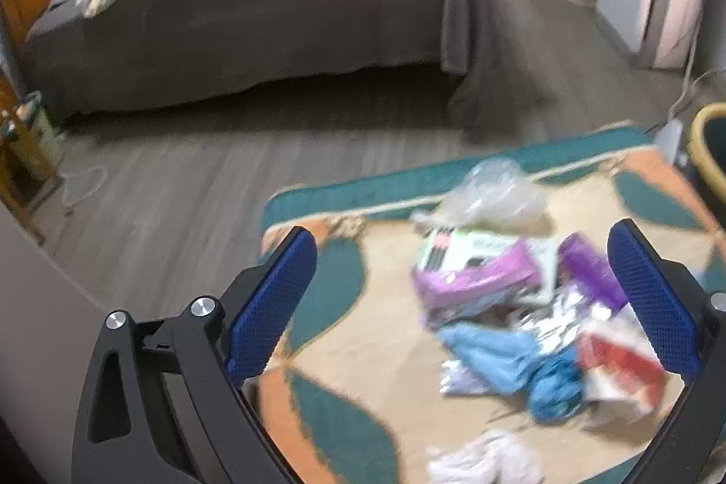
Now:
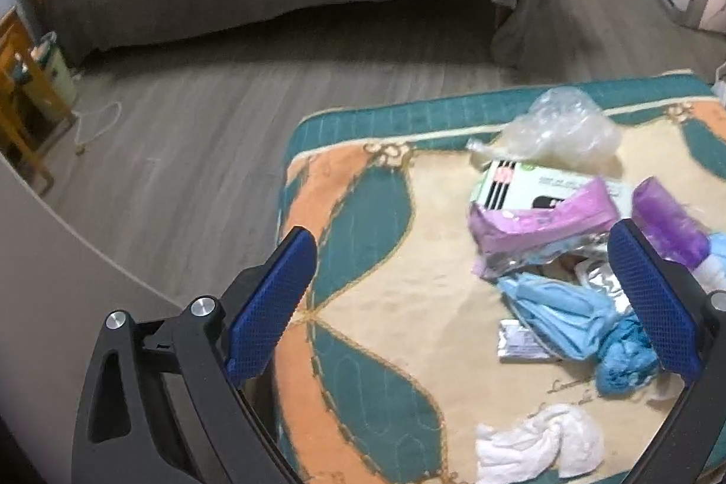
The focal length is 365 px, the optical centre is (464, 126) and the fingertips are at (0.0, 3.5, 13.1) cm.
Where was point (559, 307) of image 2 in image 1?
[491, 350]
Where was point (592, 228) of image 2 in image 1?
[514, 284]
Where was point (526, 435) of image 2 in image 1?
[468, 456]
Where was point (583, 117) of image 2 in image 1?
[510, 185]
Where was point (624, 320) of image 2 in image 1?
[550, 359]
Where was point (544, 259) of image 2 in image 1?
[476, 311]
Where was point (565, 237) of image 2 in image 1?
[492, 292]
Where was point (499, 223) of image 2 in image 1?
[434, 283]
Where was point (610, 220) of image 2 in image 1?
[531, 275]
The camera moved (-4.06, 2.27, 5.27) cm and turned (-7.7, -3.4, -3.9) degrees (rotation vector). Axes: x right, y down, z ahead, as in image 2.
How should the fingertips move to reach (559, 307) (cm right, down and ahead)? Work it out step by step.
Match in image 1: (491, 350)
Lens distortion: too large to triangulate
Estimated depth: about 22.6 cm
Right of the camera: about 6.6 cm
Down from the camera: about 12.6 cm
Offset = (right, down, depth) - fingertips = (6.6, 12.6, 22.6) - (0.0, 3.5, 13.1) = (6.6, 9.1, 9.5) cm
Between the fingers? no
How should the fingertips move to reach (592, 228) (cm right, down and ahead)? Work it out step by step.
Match in image 1: (514, 284)
Lens distortion: too large to triangulate
Estimated depth: about 25.2 cm
Right of the camera: about 9.5 cm
Down from the camera: about 7.7 cm
Offset = (right, down, depth) - fingertips = (9.5, 7.7, 25.2) - (0.0, 3.5, 13.1) = (9.5, 4.2, 12.1) cm
Between the fingers? no
